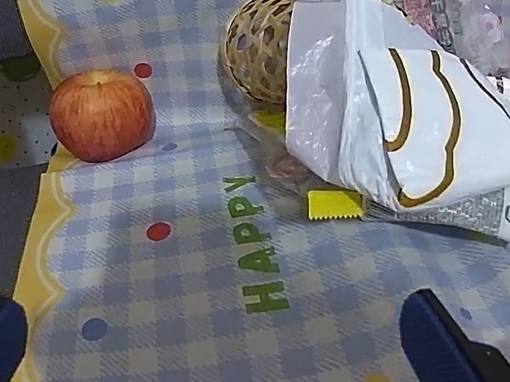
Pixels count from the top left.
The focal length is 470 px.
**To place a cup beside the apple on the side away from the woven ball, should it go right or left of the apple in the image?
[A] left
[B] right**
[A]

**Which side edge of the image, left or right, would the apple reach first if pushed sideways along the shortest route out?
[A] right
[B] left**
[B]

